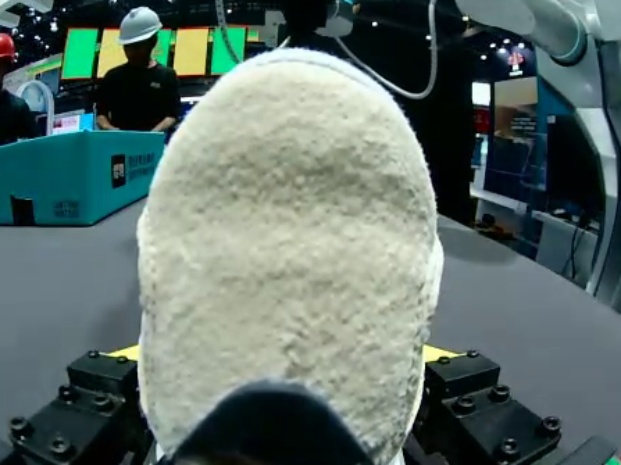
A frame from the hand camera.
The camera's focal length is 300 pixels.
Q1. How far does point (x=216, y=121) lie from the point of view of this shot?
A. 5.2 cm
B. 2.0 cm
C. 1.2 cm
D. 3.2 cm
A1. A

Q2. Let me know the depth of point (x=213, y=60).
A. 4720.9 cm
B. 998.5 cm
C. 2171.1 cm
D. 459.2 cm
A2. D

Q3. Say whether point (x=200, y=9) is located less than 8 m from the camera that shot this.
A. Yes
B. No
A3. A

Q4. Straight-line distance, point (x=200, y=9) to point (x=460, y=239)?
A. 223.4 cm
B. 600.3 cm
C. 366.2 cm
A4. B

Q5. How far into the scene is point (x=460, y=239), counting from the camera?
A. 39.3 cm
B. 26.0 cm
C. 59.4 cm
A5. A

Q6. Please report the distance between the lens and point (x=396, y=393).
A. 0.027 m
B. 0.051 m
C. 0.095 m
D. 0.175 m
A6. B

